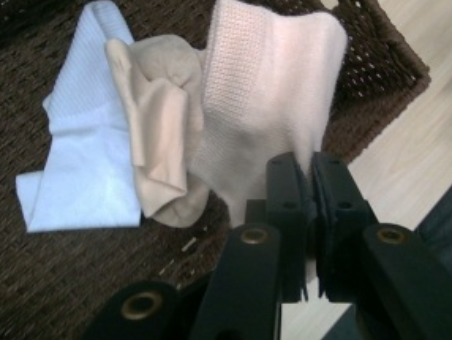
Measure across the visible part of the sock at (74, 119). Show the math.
Physical size ≈ 14.6 cm
Endpoints: (71, 44), (79, 228)
Size in the image = √((79 - 71)² + (228 - 44)²) = 184 px
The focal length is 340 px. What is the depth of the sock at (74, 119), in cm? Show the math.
Depth = focal length × physical size / size in the image = 340 × 14.6 / 184 = 27.0 cm
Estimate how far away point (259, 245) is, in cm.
6.8
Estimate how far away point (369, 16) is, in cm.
26.1
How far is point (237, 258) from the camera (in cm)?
6.4
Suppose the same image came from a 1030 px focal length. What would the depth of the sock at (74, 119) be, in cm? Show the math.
Depth = focal length × physical size / size in the image = 1030 × 14.6 / 184 = 81.7 cm
